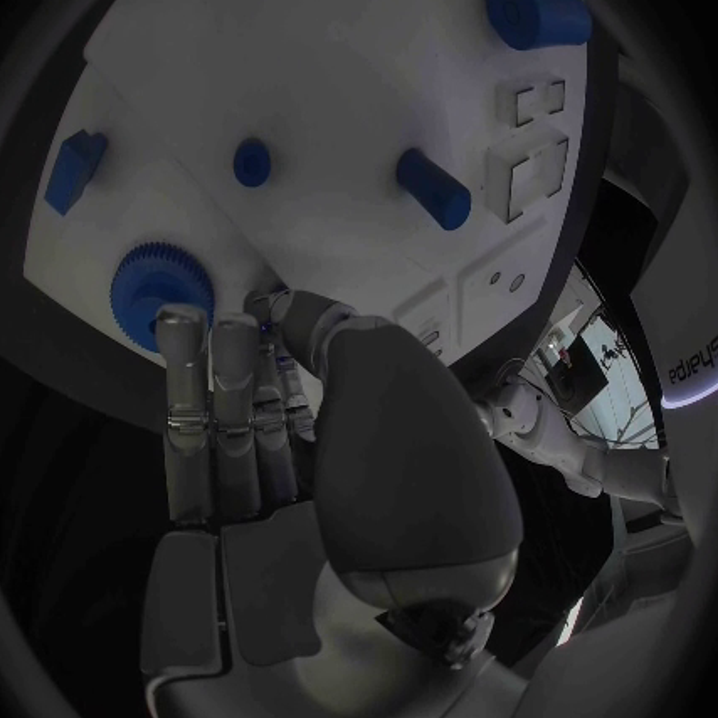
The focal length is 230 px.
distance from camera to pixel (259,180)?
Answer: 6.6 centimetres
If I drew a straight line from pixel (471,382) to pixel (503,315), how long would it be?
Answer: 17.7 centimetres
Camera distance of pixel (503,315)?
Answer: 27.5 centimetres
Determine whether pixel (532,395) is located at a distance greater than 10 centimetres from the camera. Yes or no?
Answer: Yes
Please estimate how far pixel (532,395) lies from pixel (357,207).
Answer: 41.1 centimetres
